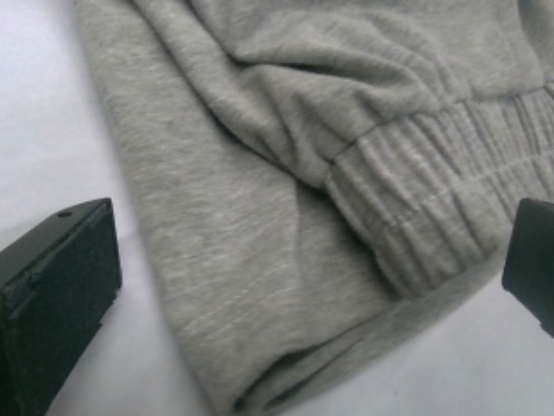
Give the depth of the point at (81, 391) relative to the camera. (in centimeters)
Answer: Maybe 7.5 centimeters.
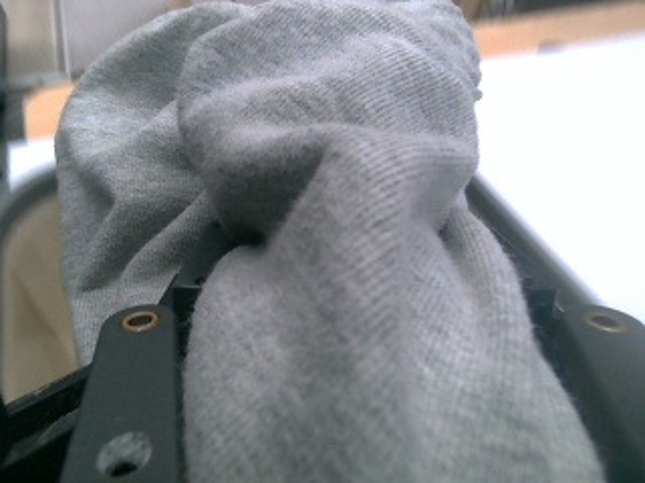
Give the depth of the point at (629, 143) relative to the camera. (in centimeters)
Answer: Maybe 37.8 centimeters.
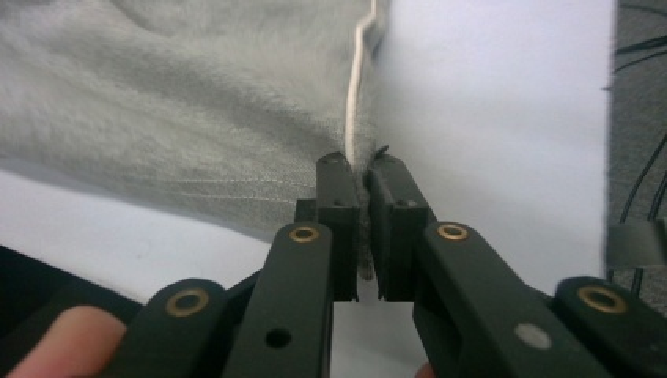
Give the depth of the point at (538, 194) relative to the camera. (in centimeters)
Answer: Maybe 11.1 centimeters.
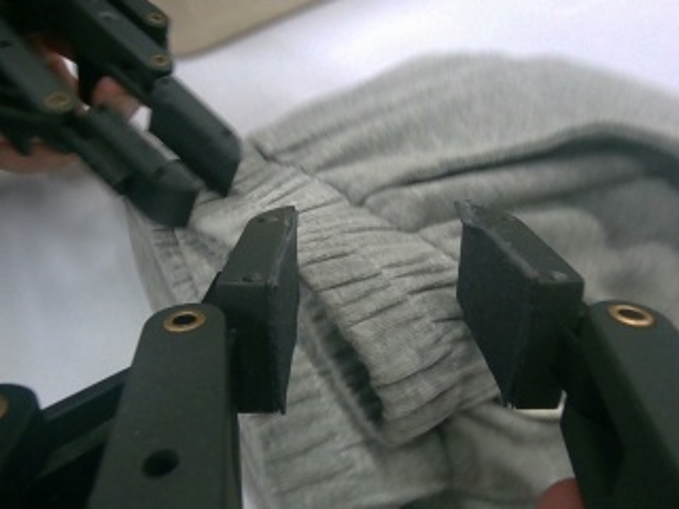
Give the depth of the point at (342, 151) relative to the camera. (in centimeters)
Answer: Maybe 18.9 centimeters.
